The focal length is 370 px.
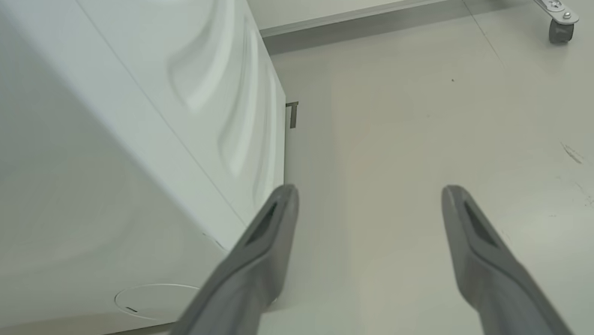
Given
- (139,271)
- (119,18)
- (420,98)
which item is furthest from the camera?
(420,98)

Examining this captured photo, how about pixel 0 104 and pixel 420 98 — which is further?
pixel 420 98

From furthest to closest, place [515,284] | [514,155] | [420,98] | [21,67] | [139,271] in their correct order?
1. [420,98]
2. [514,155]
3. [139,271]
4. [21,67]
5. [515,284]

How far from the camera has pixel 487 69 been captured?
71.4 cm

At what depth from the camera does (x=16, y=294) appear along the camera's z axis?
1.354 ft

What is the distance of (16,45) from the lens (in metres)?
0.216

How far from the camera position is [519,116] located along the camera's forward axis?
0.609 m

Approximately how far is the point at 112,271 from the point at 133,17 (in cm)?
23.8

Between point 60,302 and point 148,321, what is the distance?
101 mm

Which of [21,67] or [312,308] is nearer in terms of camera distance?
[21,67]

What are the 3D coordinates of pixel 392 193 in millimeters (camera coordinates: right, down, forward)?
(150, 39, 580)

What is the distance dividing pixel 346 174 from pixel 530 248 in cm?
30.8

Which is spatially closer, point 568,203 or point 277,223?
point 277,223

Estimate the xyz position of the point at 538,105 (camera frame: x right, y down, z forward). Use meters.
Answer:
(0.427, -0.114, 0.612)

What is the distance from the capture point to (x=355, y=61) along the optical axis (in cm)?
86.0

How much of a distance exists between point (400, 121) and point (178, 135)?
1.505 feet

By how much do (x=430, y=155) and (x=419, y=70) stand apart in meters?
0.247

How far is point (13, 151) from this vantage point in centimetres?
26.9

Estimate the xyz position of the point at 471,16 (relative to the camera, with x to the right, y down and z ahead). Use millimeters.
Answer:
(415, -368, 859)

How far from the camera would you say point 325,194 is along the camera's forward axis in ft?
2.029

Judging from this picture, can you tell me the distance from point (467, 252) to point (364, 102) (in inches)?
27.29

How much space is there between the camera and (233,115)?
484mm

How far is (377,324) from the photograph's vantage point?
1.471ft
